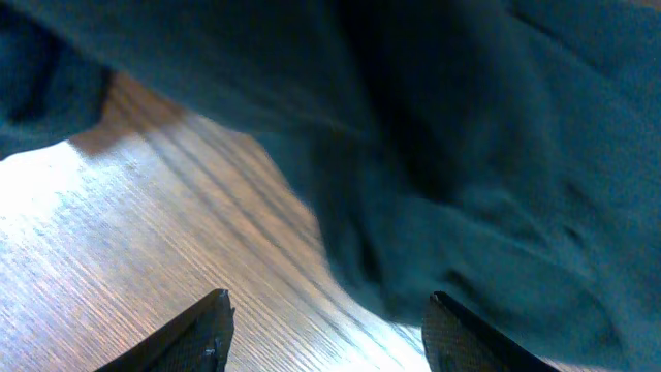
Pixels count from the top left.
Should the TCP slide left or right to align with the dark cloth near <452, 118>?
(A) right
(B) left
A
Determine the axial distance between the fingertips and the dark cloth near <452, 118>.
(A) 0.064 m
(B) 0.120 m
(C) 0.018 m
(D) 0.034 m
A
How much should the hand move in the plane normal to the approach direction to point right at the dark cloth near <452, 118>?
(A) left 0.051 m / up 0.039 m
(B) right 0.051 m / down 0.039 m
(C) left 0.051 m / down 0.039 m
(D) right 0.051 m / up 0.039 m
D
